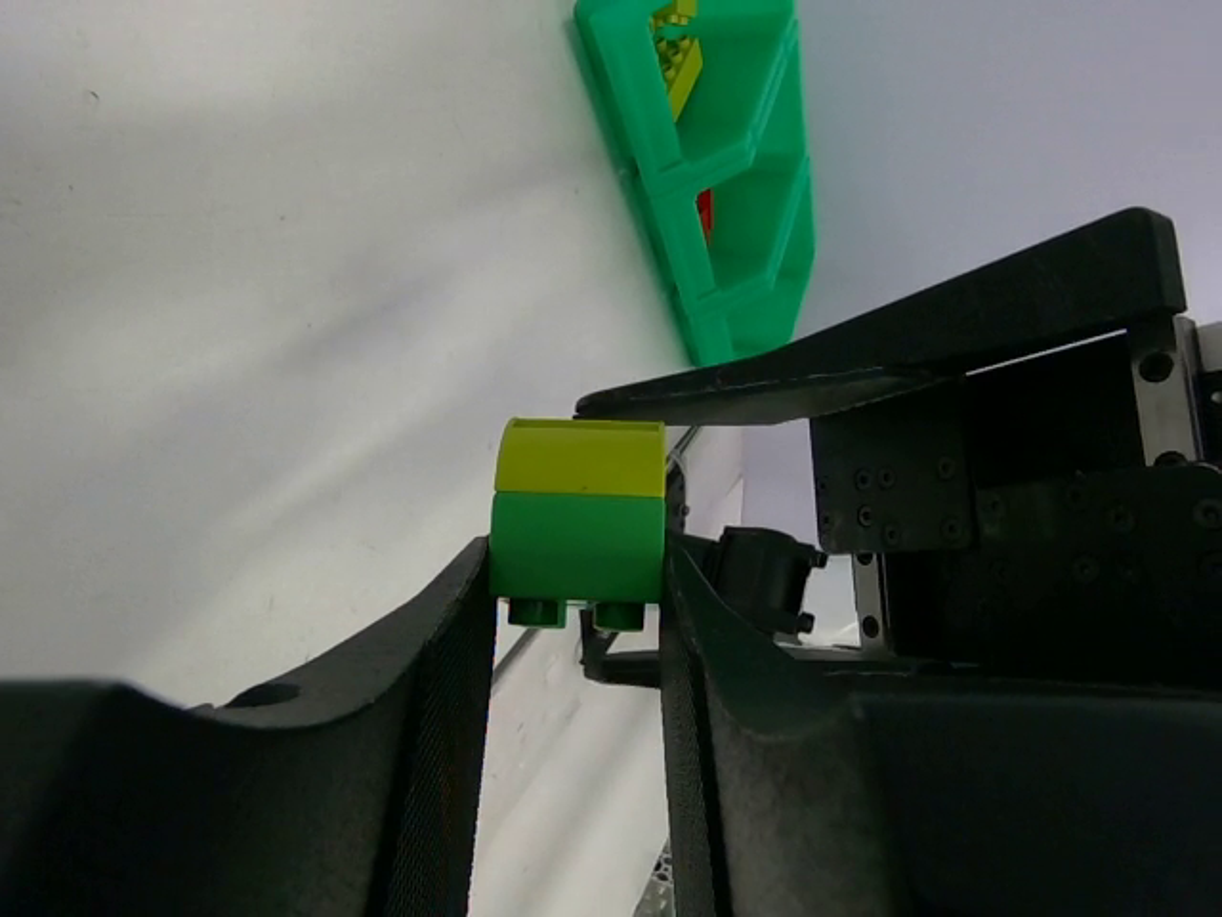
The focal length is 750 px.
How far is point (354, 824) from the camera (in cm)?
6.3
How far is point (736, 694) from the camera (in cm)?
7.5
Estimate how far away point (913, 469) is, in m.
0.19
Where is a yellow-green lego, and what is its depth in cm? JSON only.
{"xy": [548, 457], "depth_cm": 13.7}
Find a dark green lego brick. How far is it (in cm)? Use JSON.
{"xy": [558, 545], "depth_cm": 13.2}
